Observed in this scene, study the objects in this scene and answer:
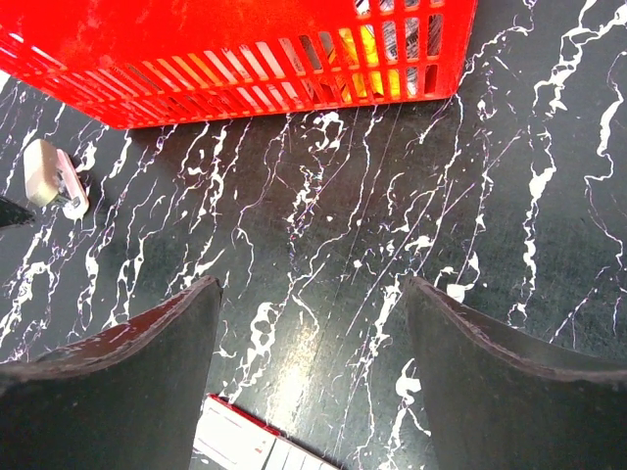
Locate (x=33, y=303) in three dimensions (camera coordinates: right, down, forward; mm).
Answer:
(-315, 71, 421)

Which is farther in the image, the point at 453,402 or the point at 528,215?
the point at 528,215

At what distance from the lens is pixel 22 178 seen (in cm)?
48.9

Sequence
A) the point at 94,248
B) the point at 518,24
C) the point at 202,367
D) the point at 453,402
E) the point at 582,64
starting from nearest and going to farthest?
the point at 453,402 → the point at 202,367 → the point at 582,64 → the point at 518,24 → the point at 94,248

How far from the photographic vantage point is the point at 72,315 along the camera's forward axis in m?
0.399

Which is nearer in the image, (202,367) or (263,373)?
(202,367)

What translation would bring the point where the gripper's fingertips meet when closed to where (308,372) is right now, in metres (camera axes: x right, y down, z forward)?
(-0.006, 0.088, 0.158)

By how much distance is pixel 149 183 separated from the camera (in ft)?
1.372

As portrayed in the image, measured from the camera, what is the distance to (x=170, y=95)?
351mm

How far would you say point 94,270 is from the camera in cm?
40.7

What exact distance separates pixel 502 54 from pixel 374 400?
31.3 centimetres

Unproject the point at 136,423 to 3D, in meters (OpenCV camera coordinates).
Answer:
(-0.038, 0.038, 0.079)

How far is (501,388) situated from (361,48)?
10.09 inches

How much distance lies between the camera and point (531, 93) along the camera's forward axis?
0.317m

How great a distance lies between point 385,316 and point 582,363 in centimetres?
23.9

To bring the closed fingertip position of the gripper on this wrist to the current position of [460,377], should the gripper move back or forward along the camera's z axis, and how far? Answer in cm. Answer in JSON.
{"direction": "back", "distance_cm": 5.6}

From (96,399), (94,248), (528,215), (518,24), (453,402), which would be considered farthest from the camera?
(94,248)

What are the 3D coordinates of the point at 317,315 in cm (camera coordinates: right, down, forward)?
(0.0, 6.3, 31.8)

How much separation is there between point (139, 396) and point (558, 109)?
1.155 ft

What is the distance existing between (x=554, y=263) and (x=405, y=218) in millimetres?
113

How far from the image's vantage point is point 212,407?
31.2 centimetres

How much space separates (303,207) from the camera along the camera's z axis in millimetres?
351

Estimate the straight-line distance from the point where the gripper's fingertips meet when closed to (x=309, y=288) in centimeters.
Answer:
18.0

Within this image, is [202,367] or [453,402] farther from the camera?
[202,367]

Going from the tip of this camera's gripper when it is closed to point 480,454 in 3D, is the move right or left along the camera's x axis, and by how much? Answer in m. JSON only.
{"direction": "right", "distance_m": 0.038}

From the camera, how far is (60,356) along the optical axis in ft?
0.255

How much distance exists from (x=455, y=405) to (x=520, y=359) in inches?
1.29
